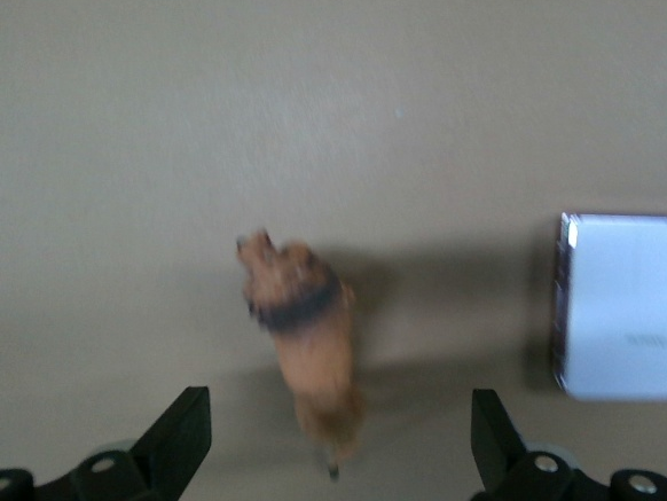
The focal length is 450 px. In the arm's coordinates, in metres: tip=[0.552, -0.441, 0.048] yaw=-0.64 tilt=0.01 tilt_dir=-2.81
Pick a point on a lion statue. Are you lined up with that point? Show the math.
Lion statue: pixel (304, 346)
Spot straight below the gripper: (345, 381)
Gap right in the image ≈ -0.014 m
Gap up in the image ≈ 0.018 m
Image right, in the arm's axes = (cos(yaw), sin(yaw)) = (cos(-0.64), sin(-0.64)) = (0.802, -0.597)
Image up, in the arm's axes = (-sin(yaw), cos(yaw)) = (0.597, 0.802)
Move = gap right × image right + gap up × image up = -0.014 × (0.802, -0.597) + 0.018 × (0.597, 0.802) = (0.000, 0.023) m
Target = tip + move = (0.552, -0.441) + (0.000, 0.023) = (0.552, -0.418) m
Length of the move = √(0.000² + 0.023²) = 0.023 m
Lined up (within 0.02 m)? 0.023 ≥ 0.02, so no
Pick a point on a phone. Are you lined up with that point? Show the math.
Phone: pixel (646, 305)
Spot straight below the gripper: (345, 381)
Gap right in the image ≈ 0.141 m
Gap up in the image ≈ 0.019 m
Image right, in the arm's axes = (cos(yaw), sin(yaw)) = (cos(-0.64), sin(-0.64)) = (0.802, -0.597)
Image up, in the arm's axes = (-sin(yaw), cos(yaw)) = (0.597, 0.802)
Move = gap right × image right + gap up × image up = 0.141 × (0.802, -0.597) + 0.019 × (0.597, 0.802) = (0.124, -0.069) m
Target = tip + move = (0.552, -0.441) + (0.124, -0.069) = (0.676, -0.510) m
Length of the move = √(0.124² + (-0.069)²) = 0.142 m
Lined up (within 0.02 m)? 0.142 ≥ 0.02, so no
